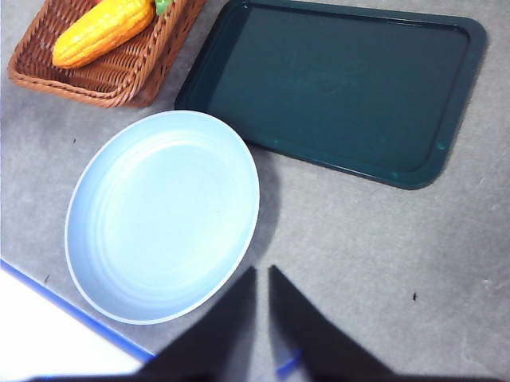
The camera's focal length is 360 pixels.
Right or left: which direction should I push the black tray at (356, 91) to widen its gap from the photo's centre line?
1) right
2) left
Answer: 1) right
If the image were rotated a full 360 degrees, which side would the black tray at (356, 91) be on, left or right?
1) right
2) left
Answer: 1) right
